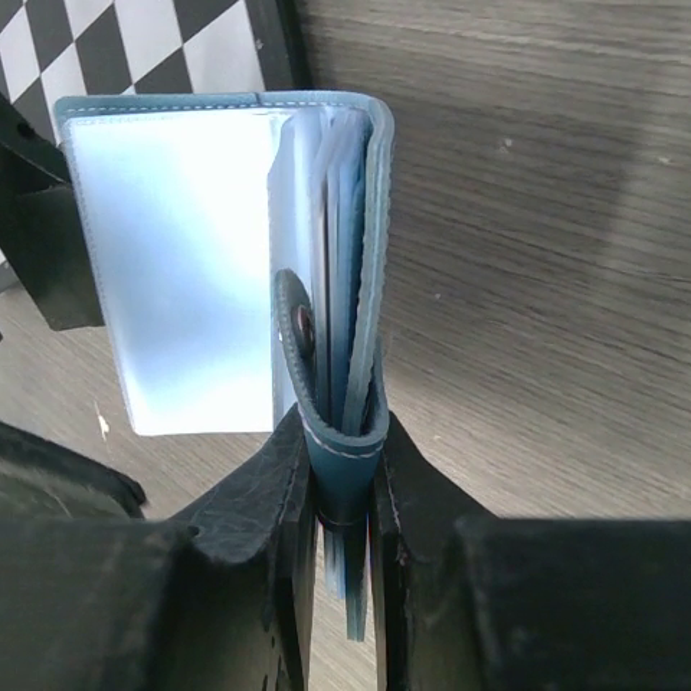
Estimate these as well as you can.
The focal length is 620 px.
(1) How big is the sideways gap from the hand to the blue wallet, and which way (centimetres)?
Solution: 2.9 centimetres to the left, approximately.
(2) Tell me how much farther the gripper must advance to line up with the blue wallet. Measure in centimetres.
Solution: 5.1 centimetres in the pointing direction.
